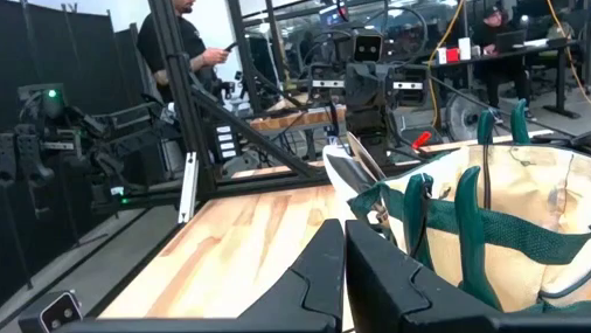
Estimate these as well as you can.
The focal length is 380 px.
Give me the depth of the surface at (527, 238). I need it in cm. Tell me briefly. -> I'd estimate 19.7cm.
At what distance from the camera does the surface at (475, 222) appear, in cm? Tell me briefly. -> Somewhere near 20.5cm.
Seen from the camera, which is farther off, the surface at (278, 185) or the surface at (475, 206)? Tell me briefly. -> The surface at (278, 185) is deeper.
